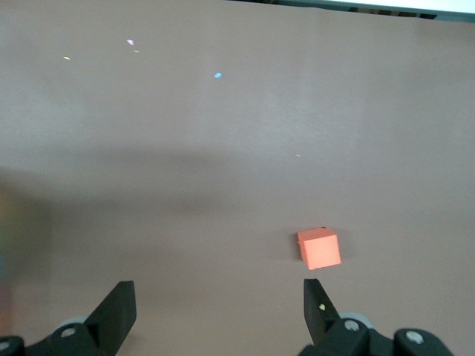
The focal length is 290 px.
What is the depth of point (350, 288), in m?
0.615
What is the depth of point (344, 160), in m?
0.578
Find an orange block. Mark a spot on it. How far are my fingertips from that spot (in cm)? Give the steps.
Where the fingertips would meet: pixel (220, 283), depth ≈ 16.4 cm
Orange block: pixel (319, 242), depth ≈ 54.0 cm
Ahead = object depth - fingertip depth = 54.0 - 16.4 = 37.6 cm
Right of the fingertips ≈ 16.2 cm
Down from the fingertips ≈ 6.0 cm
Straight-line distance = sqrt(ahead^2 + right^2 + down^2) = sqrt(37.6^2 + 16.2^2 + 6.0^2) = 41.4 cm
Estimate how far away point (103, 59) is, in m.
0.545
